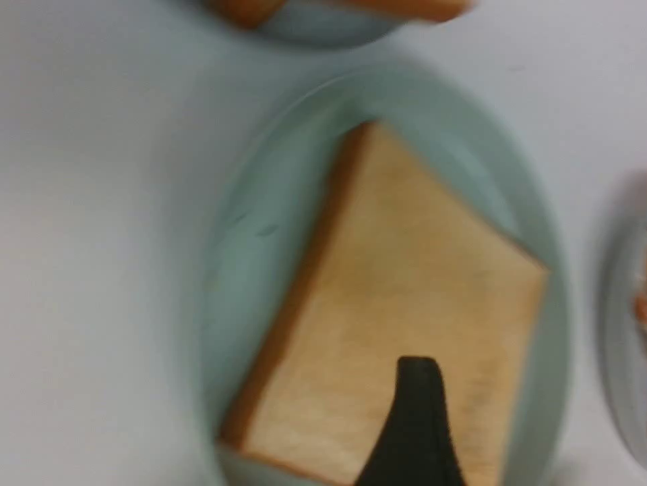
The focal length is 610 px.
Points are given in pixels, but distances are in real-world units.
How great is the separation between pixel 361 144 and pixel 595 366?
203mm

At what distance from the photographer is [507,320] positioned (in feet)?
0.854

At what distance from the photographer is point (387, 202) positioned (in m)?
0.226

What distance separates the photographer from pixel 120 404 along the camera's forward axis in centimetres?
18.0

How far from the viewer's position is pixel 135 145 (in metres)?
0.191

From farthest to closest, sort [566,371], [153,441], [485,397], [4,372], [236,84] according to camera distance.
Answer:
[566,371], [485,397], [236,84], [153,441], [4,372]

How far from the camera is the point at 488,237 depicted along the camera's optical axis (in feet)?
0.853

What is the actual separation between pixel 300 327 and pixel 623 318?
23.5 cm

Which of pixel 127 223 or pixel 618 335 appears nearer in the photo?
pixel 127 223

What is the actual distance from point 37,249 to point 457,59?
0.686 feet

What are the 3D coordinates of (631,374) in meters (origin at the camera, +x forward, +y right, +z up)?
(0.330, 0.169, -0.072)

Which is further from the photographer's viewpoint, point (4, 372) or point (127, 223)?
point (127, 223)

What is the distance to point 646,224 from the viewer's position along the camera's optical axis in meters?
0.369

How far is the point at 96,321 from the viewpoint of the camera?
0.179m

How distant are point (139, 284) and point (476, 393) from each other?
13.8cm

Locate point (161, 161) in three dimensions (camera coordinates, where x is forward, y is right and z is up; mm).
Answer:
(196, -51, 26)

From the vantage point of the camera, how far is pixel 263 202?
213 millimetres

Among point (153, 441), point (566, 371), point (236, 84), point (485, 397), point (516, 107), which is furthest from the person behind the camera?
point (516, 107)

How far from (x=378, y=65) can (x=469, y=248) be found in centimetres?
8.4

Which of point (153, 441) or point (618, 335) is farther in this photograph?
point (618, 335)

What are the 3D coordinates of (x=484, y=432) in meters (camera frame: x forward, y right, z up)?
(0.240, 0.064, -0.076)

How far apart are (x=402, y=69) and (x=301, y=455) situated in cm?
15.4

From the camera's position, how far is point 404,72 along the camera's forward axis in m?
0.249
